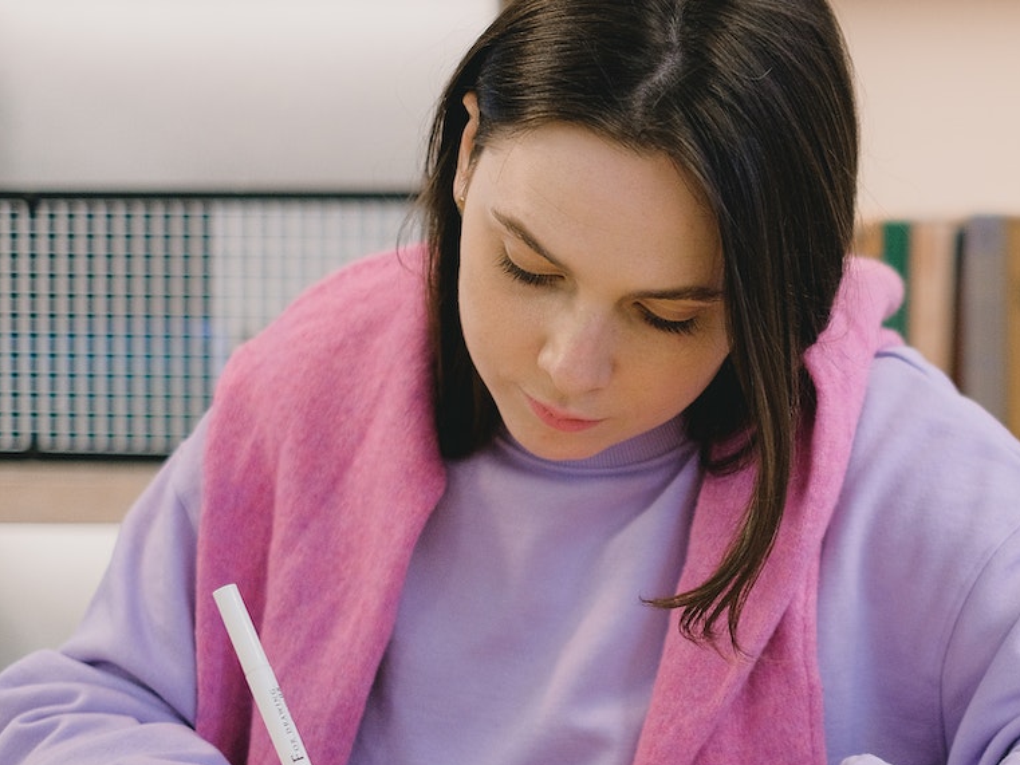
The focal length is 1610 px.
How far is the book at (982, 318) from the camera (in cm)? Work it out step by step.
Endpoints: (987, 216), (987, 411)
Actual span ≈ 19.2 cm
Span in pixels = 411 − 216 = 195 px
Depth = focal length × actual span / span in pixels = 1610 × 19.2 / 195 = 158.5 cm
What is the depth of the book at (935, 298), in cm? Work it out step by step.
Endpoints: (934, 220), (930, 363)
Actual span ≈ 14.2 cm
Span in pixels = √((934 − 930)² + (363 − 220)²) = 143 px
Depth = focal length × actual span / span in pixels = 1610 × 14.2 / 143 = 159.9 cm
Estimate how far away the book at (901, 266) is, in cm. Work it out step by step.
Endpoints: (899, 221), (899, 335)
Actual span ≈ 11.3 cm
Span in pixels = 335 − 221 = 114 px
Depth = focal length × actual span / span in pixels = 1610 × 11.3 / 114 = 159.6 cm
